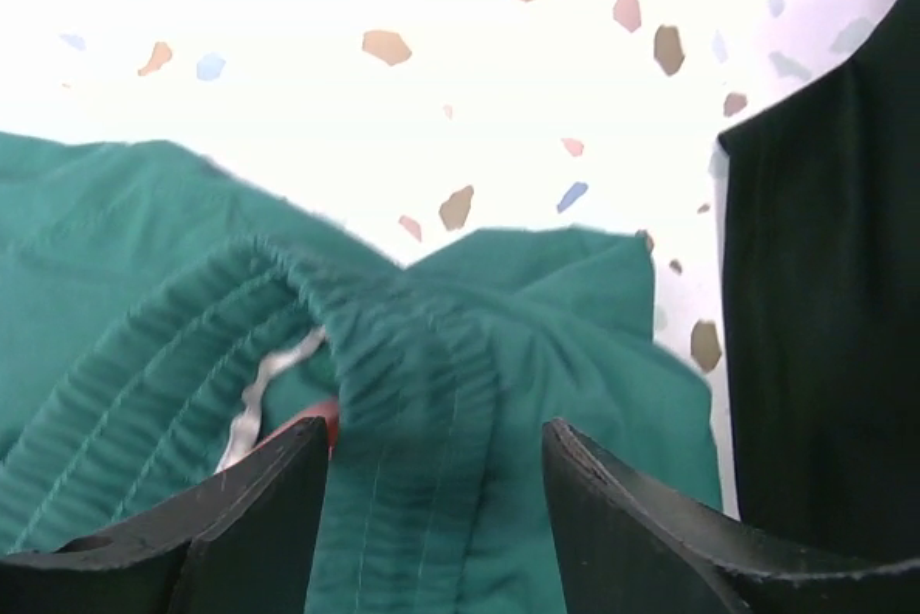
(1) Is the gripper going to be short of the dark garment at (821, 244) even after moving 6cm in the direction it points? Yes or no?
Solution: Yes.
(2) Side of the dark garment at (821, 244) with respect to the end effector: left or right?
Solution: right
